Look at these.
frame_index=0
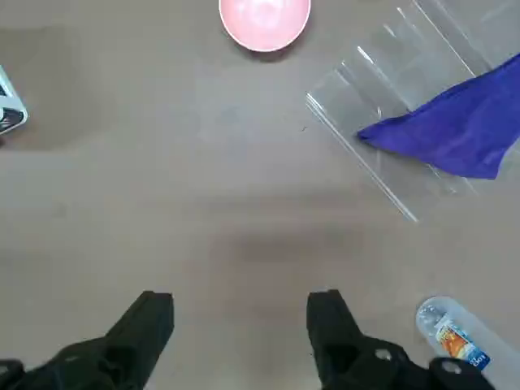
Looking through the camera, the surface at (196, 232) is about 57.4 centimeters away.
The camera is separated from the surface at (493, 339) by 47.7 centimeters.
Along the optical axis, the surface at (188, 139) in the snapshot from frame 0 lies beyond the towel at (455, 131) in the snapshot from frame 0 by 12.4 centimeters.
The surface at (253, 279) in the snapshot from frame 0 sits 58.6 centimeters from the camera.
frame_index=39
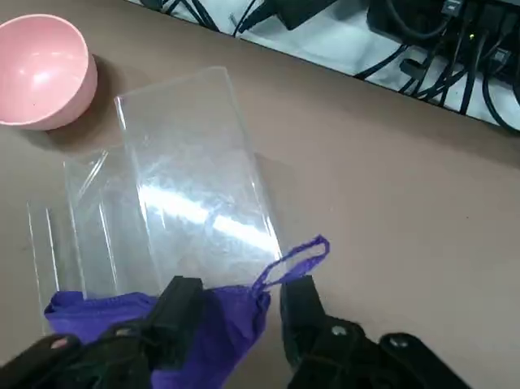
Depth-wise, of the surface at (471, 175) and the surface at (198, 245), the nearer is the surface at (198, 245).
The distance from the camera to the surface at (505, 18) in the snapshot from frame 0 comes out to 50.1 centimeters.
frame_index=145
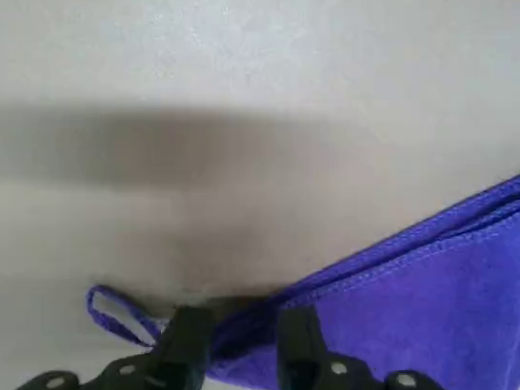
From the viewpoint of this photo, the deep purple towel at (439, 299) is 18.0 centimeters away.
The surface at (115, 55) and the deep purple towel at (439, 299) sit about 18.4 centimeters from each other.
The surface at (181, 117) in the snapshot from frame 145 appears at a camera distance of 15.4 centimeters.
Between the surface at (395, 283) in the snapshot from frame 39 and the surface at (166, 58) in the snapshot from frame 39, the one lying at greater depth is the surface at (166, 58) in the snapshot from frame 39.
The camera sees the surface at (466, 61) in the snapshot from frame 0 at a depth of 51.3 centimeters.
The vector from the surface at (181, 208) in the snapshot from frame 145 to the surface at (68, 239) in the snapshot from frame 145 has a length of 5.0 centimeters.
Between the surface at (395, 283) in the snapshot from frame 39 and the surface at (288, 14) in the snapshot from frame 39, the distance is 32.6 centimeters.
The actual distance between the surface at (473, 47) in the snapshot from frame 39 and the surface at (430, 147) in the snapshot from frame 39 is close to 11.0 centimeters.
